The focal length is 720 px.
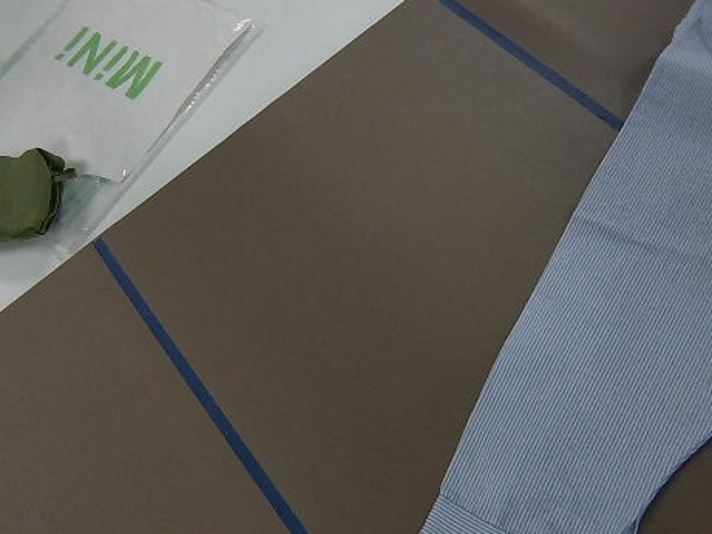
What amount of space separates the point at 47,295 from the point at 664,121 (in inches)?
21.65

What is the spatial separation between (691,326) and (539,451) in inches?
5.60

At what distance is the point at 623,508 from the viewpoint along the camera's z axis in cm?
46.3

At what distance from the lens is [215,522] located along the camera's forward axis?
20.53 inches

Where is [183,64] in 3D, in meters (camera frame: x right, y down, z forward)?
(-0.209, -0.246, 0.879)

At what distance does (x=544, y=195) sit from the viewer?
0.58 m

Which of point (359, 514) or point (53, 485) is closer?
point (359, 514)

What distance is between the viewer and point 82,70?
91.3 centimetres

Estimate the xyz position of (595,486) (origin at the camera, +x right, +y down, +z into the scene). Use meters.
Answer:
(0.160, 0.147, 0.473)

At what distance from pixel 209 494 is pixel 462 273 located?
0.26 m

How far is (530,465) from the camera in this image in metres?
0.48

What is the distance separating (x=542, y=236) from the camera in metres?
0.56

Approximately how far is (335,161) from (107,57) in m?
0.44

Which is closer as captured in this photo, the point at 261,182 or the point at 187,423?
the point at 187,423

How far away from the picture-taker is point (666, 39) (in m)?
0.62

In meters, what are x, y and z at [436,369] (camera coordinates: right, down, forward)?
(0.060, 0.077, 0.536)

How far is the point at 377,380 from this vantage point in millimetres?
542

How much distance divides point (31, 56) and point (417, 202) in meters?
0.62

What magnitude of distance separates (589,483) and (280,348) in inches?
9.86

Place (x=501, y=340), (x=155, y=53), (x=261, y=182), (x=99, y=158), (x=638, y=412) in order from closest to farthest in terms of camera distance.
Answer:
(x=638, y=412), (x=501, y=340), (x=261, y=182), (x=99, y=158), (x=155, y=53)

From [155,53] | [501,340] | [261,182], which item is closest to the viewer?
[501,340]

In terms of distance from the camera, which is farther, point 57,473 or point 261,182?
point 261,182

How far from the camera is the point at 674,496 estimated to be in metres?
0.46
